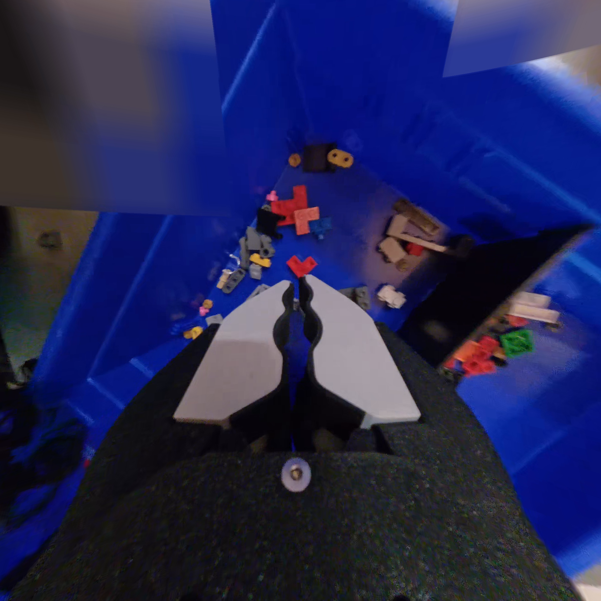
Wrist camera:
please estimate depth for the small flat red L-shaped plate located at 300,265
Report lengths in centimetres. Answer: ~17.8 cm
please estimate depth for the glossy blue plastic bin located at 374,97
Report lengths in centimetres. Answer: ~10.4 cm
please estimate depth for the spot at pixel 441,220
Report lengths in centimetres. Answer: ~15.8 cm
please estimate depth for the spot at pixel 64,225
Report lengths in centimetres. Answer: ~21.6 cm
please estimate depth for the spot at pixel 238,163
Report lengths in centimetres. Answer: ~12.9 cm
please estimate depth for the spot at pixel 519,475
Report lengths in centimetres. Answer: ~17.9 cm
